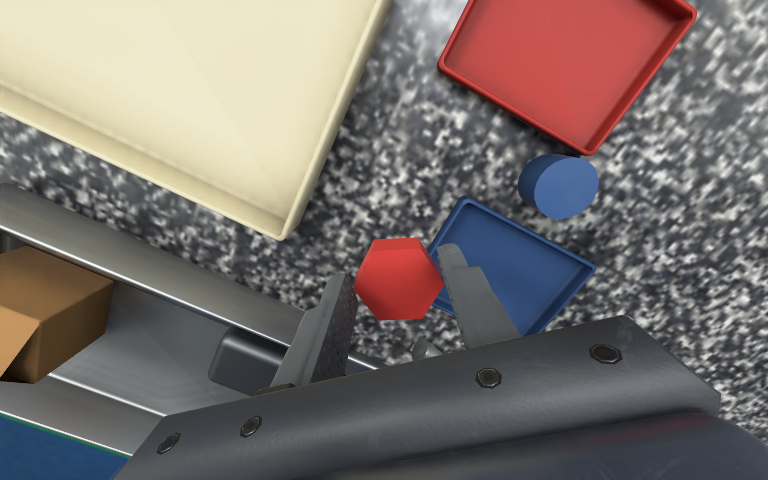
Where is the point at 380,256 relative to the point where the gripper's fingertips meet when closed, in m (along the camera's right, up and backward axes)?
(-0.008, 0.010, 0.007)

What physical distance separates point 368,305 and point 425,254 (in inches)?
1.63

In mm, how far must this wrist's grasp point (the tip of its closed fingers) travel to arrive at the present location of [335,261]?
103

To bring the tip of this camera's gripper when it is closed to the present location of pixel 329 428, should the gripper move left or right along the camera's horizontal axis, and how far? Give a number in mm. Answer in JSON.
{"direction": "left", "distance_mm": 17}

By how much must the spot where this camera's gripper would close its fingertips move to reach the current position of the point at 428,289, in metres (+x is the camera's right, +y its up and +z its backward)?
(0.017, -0.007, 0.000)

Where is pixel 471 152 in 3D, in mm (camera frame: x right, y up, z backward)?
(63, 63, -211)

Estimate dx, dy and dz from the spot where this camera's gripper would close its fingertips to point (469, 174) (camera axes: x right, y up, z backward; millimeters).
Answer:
(57, 67, -62)

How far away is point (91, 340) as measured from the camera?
0.859ft

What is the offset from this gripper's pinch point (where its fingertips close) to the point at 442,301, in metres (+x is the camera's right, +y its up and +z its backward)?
(0.044, -0.034, -0.097)

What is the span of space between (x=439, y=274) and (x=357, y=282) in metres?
0.04

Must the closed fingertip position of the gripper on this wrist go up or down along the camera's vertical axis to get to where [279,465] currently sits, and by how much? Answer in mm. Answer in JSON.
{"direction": "down", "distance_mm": 22}

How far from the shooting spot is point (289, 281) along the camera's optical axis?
0.26 meters

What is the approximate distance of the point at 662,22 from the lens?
177 mm

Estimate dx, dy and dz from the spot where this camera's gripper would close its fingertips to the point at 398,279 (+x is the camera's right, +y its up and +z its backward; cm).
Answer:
(0.1, -0.2, 0.2)

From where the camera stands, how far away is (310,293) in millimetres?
259

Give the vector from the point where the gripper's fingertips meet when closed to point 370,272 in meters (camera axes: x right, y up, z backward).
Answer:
(-0.013, 0.002, 0.003)

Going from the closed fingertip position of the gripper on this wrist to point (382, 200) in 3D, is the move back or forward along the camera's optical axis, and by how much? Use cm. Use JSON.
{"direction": "forward", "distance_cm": 7.1}

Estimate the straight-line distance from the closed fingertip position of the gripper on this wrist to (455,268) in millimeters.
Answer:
42

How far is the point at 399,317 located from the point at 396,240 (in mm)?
42

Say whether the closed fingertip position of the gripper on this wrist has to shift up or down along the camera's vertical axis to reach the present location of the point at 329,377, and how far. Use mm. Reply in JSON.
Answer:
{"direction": "down", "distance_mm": 29}
